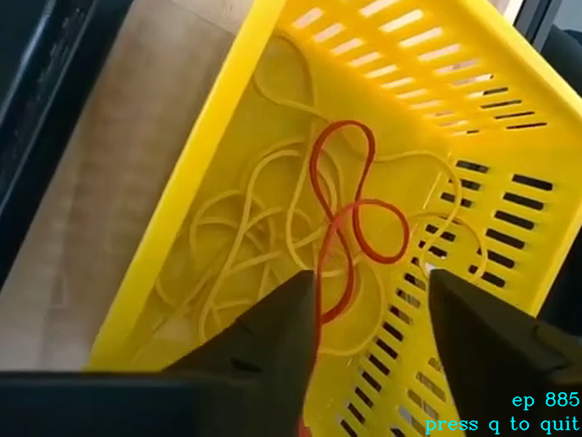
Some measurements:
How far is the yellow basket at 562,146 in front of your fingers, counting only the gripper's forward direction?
0.03 m
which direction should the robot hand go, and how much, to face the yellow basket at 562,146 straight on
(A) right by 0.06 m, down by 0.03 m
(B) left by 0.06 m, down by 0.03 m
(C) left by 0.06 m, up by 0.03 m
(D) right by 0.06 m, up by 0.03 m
(D) right by 0.06 m, up by 0.03 m
